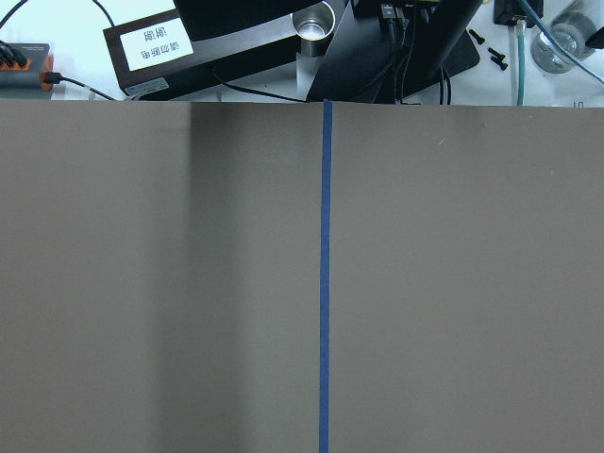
<question>depth of the spot at <585, 365>
Round it.</question>
<answer>19 inches</answer>
<question>depth of the spot at <442, 28>
Round it.</question>
<answer>19 inches</answer>
<question>depth of the spot at <587, 75>
Round it.</question>
<answer>24 inches</answer>
<question>depth of the spot at <330, 319>
Round it.</question>
<answer>19 inches</answer>
<question>depth of the spot at <546, 433>
Round it.</question>
<answer>18 inches</answer>
<question>depth of the spot at <583, 332>
Round it.</question>
<answer>19 inches</answer>
<question>Depth to the spot at <262, 329>, please. Round it.</question>
<answer>19 inches</answer>
<question>Using depth, how far is the spot at <262, 329> from the spot at <585, 365>? Round it.</question>
<answer>14 inches</answer>
